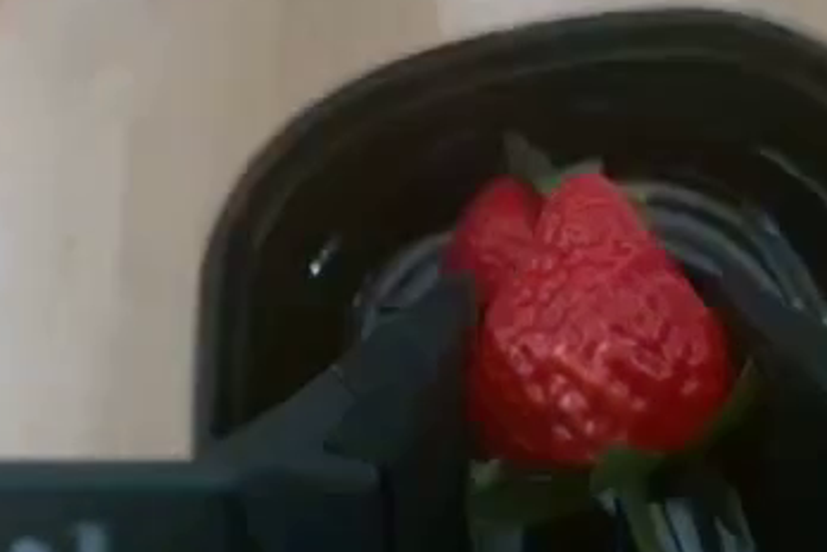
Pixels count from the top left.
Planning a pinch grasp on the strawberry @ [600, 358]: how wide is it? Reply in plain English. Maybe 3.3 cm.
